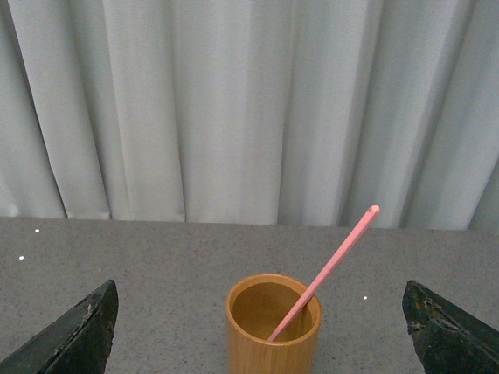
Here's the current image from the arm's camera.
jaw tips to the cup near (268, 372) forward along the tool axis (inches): 4.1
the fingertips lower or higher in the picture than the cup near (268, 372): higher
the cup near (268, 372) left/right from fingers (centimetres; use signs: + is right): 2.8
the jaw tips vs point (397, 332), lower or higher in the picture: higher
